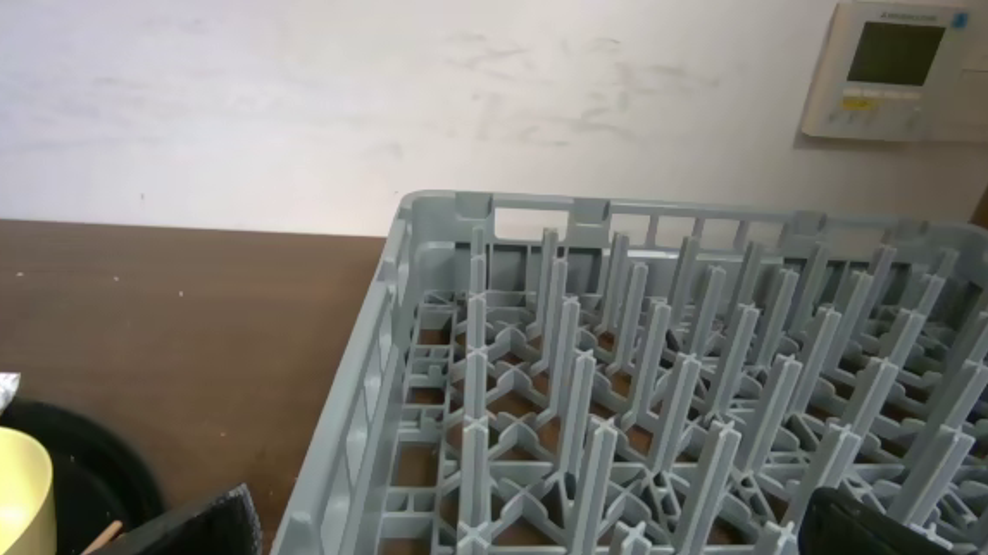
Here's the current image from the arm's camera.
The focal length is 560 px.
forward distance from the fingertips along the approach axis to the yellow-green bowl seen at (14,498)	133 mm
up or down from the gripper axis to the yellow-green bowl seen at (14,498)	down
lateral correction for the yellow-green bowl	left 247 mm
